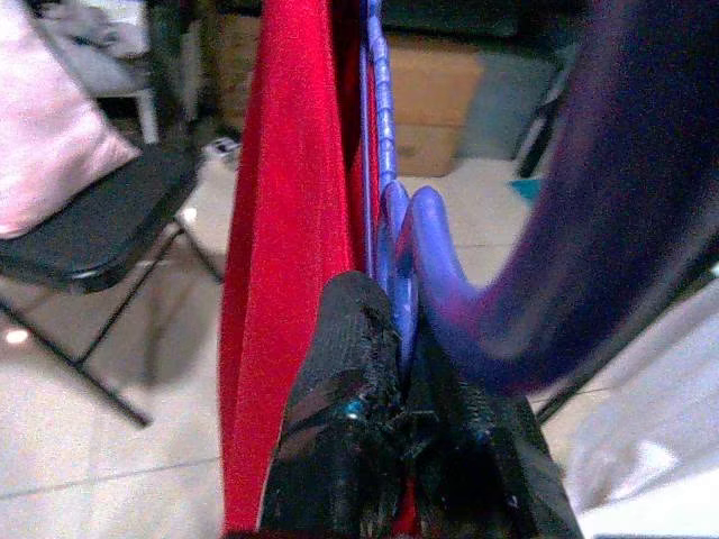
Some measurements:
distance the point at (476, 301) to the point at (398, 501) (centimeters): 3
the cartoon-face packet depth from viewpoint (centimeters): Not in frame.
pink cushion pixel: (52, 124)
